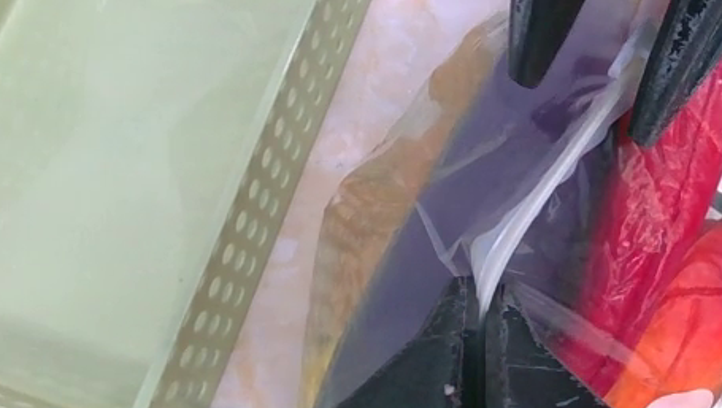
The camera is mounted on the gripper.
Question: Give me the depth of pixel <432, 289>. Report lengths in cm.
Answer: Around 15.2 cm

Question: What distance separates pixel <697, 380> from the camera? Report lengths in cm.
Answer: Around 17.1 cm

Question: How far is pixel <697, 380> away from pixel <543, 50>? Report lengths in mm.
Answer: Around 100 mm

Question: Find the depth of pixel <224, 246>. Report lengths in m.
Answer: Around 0.291 m

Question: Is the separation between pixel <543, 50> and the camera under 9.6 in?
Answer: Yes

